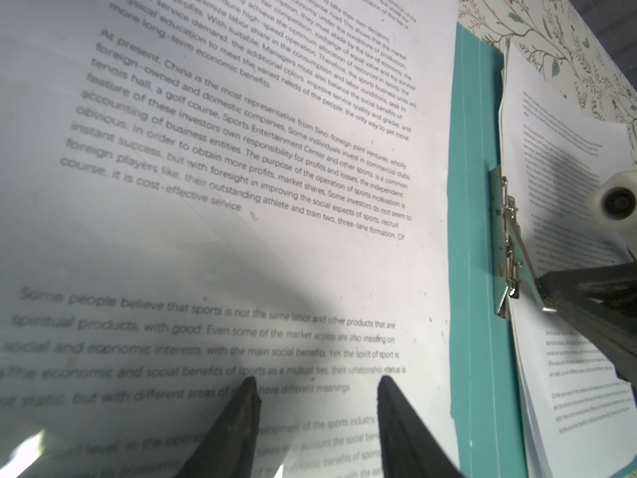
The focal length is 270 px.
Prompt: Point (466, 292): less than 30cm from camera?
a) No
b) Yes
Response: b

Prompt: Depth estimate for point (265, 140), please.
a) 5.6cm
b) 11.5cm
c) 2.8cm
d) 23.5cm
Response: b

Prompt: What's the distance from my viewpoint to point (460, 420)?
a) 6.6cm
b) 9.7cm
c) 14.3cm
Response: c

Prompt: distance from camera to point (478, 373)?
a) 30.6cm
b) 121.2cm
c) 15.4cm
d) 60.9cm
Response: c

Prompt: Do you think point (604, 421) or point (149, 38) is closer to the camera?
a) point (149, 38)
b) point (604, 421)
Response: a

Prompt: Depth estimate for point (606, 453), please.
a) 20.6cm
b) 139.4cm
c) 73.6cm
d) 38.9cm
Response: a

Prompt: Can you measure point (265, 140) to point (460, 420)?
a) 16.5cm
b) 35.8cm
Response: a

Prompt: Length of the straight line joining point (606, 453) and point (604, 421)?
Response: 2.0cm

